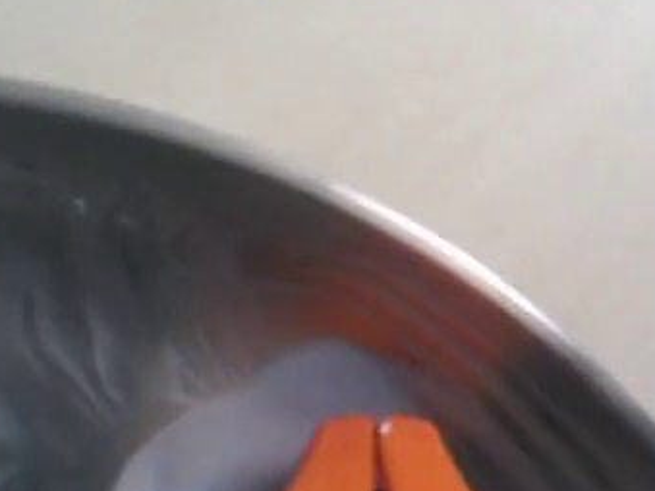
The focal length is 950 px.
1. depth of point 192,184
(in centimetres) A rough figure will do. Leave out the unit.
12
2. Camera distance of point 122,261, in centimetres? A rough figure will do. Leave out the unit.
12
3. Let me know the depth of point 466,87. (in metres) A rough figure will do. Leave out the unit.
0.14
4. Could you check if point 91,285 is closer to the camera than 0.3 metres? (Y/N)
Y
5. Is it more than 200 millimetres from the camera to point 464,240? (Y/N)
N
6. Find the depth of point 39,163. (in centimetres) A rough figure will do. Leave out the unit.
12
